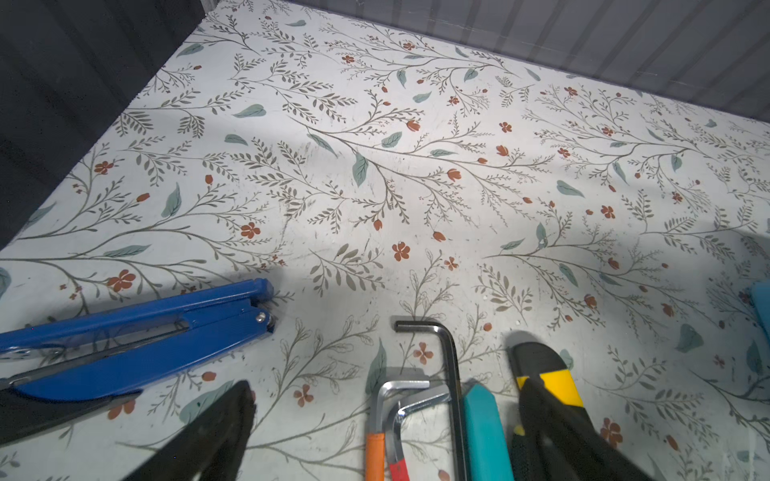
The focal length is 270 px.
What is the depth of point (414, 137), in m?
0.30
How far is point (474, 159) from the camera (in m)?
0.30
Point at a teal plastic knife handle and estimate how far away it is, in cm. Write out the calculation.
Location: (490, 461)
Edge pixels: (467, 436), (503, 431)
Size in the image = sqrt((503 - 467)^2 + (436 - 431)^2) = 36 px
Physical size ≈ 2.4 cm
Distance from the camera = focal length * physical size / size in the image = 270 * 2.4 / 36 = 18.0 cm
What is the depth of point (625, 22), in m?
0.39
